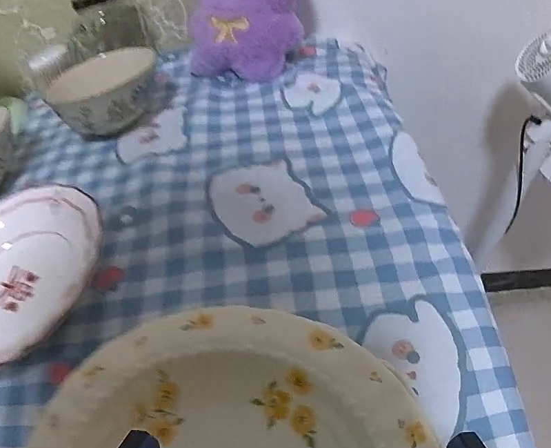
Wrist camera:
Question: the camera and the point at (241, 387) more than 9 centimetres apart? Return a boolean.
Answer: true

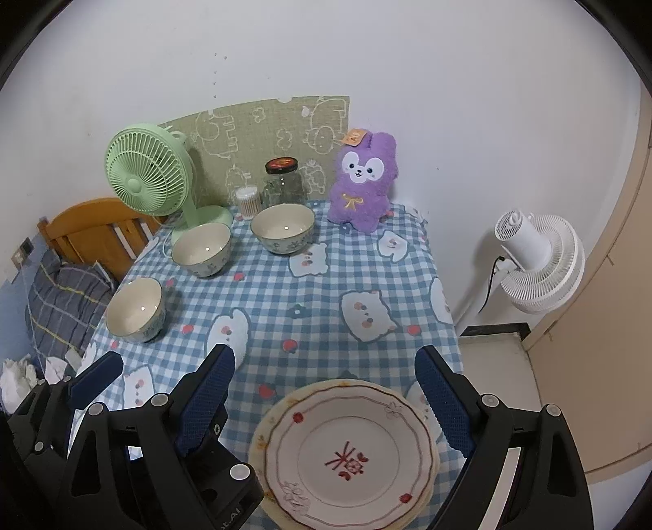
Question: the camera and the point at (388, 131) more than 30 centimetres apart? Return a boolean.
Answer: true

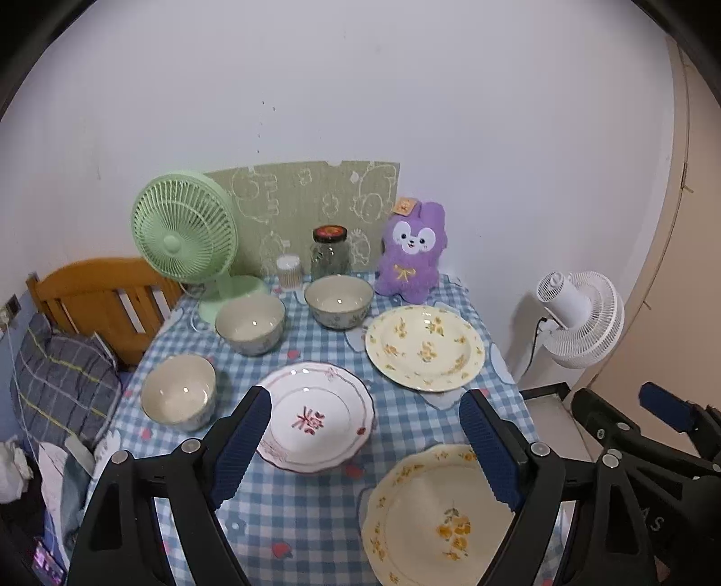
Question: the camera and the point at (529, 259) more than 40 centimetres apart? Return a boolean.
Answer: true

